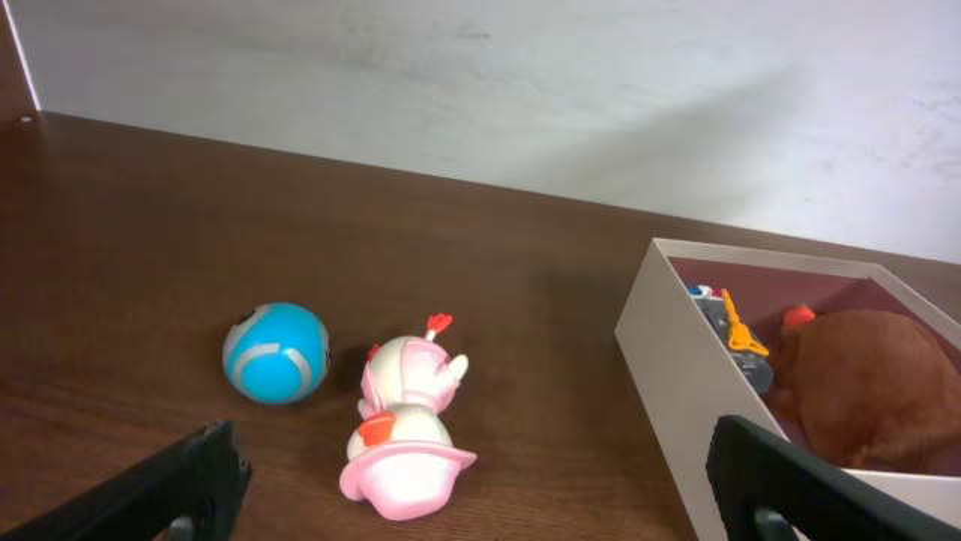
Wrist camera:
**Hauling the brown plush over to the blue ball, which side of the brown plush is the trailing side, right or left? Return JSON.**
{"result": "right"}

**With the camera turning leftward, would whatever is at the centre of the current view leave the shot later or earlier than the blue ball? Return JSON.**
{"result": "earlier"}

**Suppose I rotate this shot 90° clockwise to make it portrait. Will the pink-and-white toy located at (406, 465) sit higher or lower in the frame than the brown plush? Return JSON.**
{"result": "higher"}

